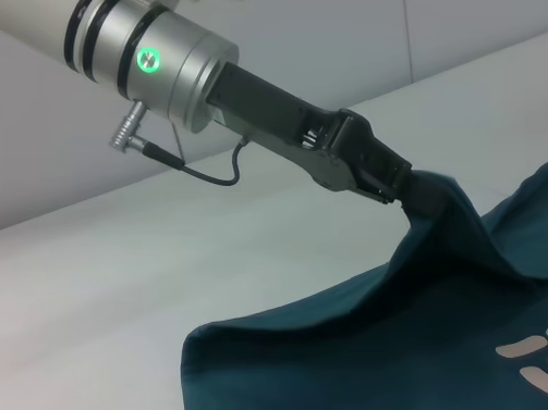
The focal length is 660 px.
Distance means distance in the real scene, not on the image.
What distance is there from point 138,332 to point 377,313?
0.195m

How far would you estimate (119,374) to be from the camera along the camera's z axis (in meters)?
0.491

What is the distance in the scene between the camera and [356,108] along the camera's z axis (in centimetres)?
97.4

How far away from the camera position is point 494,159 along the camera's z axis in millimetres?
707

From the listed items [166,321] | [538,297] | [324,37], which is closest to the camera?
[538,297]

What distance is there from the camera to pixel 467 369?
1.351ft

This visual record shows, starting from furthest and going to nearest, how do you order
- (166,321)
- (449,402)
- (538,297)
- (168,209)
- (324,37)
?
1. (324,37)
2. (168,209)
3. (166,321)
4. (538,297)
5. (449,402)

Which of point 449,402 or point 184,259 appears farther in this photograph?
point 184,259

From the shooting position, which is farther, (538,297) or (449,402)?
(538,297)

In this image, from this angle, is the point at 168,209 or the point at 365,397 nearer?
the point at 365,397

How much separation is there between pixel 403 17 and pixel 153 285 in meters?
0.606

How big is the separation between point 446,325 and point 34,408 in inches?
11.73

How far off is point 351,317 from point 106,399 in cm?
18.5

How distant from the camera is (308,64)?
3.117 ft

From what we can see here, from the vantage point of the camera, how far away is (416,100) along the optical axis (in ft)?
3.109

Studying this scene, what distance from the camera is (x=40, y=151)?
825 millimetres

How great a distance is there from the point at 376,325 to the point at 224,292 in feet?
0.496

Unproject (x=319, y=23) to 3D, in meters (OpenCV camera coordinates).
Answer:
(0.064, -0.255, 0.935)

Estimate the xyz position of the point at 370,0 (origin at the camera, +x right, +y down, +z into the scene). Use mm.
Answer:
(139, -294, 960)

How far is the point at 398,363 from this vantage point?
431mm

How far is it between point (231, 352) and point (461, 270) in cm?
18.6

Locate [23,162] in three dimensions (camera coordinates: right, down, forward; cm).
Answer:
(-30.5, -5.2, 82.0)

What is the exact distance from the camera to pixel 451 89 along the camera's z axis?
37.92 inches
